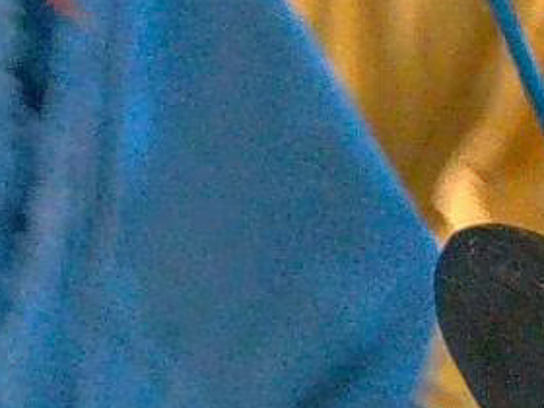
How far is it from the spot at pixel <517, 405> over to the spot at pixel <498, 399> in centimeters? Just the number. 0.4
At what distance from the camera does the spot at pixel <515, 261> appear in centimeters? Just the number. 9.1
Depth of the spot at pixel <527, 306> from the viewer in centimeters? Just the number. 8.6
